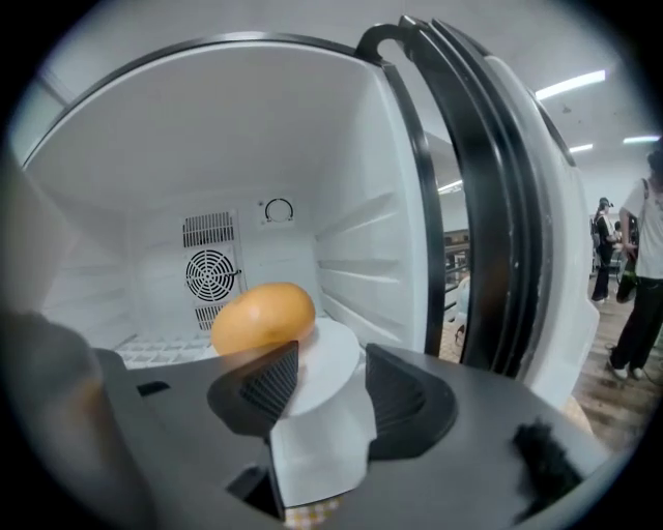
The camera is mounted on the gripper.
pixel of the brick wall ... not in frame
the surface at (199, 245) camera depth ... 194 mm
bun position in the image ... (262, 318)
